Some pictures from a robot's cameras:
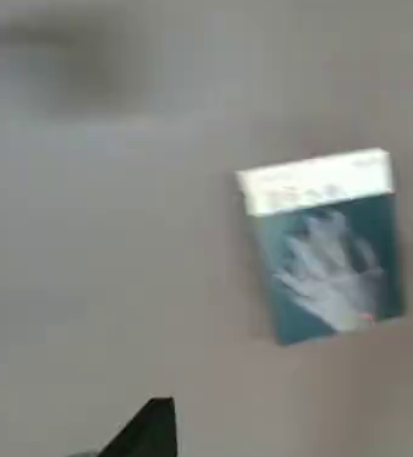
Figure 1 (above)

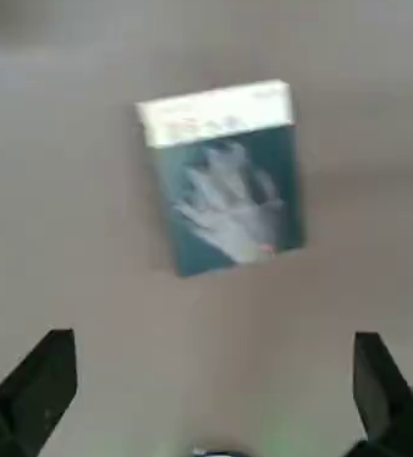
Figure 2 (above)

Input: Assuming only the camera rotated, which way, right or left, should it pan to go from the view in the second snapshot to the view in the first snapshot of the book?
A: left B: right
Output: A
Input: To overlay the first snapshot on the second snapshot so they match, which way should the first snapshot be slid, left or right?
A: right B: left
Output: B
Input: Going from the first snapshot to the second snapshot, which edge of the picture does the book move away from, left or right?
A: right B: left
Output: A
